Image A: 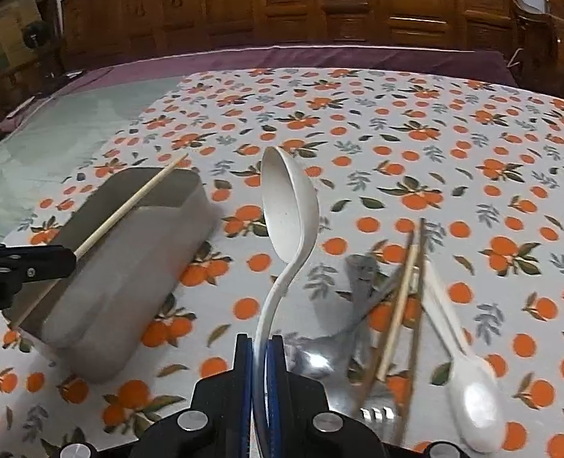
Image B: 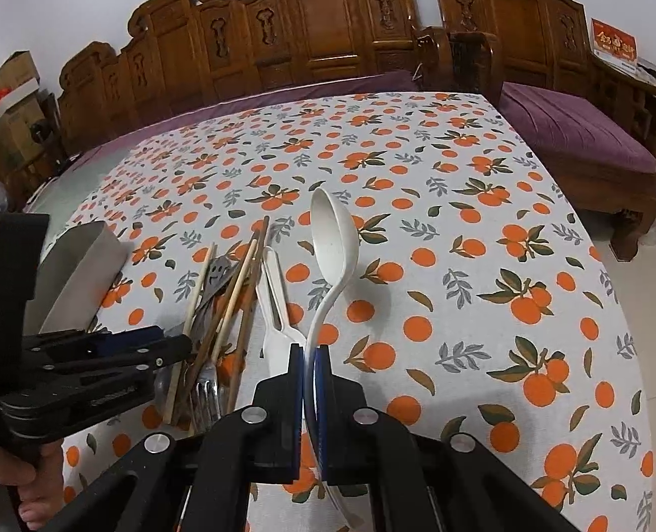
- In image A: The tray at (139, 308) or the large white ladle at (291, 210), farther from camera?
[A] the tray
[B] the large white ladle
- A
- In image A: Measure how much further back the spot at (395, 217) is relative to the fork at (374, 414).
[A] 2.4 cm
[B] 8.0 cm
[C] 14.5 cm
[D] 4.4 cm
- C
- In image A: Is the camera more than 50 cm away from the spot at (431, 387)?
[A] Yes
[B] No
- B
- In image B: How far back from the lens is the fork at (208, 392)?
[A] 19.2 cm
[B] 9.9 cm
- A
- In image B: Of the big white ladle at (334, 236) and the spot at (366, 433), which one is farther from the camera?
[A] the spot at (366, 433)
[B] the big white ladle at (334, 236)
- B
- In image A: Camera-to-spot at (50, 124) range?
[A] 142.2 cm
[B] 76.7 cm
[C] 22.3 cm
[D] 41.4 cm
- B
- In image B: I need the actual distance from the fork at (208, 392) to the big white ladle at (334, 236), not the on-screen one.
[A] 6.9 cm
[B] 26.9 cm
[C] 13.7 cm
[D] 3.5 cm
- C
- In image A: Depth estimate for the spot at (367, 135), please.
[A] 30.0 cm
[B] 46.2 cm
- B
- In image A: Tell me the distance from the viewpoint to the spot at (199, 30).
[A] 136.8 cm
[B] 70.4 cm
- A
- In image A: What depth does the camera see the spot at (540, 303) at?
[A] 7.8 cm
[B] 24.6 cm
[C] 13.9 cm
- B
